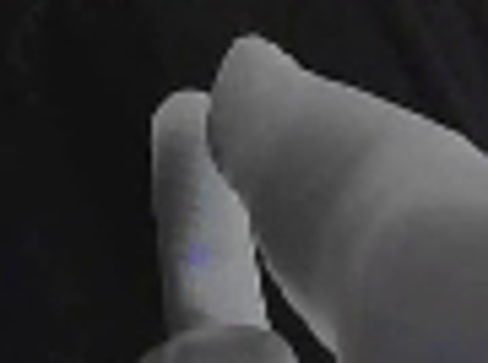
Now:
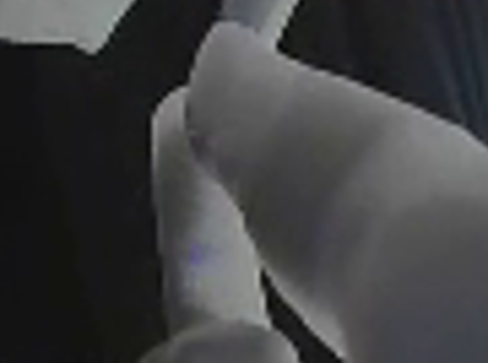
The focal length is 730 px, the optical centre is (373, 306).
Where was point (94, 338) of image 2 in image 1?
hidden
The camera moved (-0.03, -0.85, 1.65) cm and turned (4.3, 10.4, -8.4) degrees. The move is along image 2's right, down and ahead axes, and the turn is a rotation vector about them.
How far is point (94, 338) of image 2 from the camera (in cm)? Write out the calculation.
Match in image 1: hidden, so can't triangulate
Depth ≈ 68.5 cm
